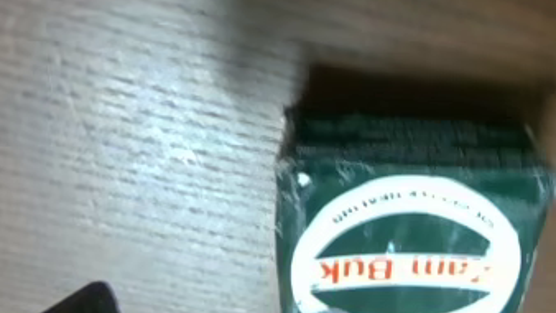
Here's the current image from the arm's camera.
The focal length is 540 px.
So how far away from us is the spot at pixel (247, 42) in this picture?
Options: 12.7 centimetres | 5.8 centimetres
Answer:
12.7 centimetres
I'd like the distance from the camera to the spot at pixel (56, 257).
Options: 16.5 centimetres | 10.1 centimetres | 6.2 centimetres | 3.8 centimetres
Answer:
16.5 centimetres
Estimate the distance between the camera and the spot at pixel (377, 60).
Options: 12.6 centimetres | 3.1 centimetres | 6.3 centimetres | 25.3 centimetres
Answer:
12.6 centimetres
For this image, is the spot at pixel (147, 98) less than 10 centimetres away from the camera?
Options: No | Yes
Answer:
No
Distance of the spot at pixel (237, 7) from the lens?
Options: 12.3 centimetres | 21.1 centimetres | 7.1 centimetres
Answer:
12.3 centimetres
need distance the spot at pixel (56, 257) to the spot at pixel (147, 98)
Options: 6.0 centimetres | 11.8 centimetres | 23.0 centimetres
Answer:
6.0 centimetres
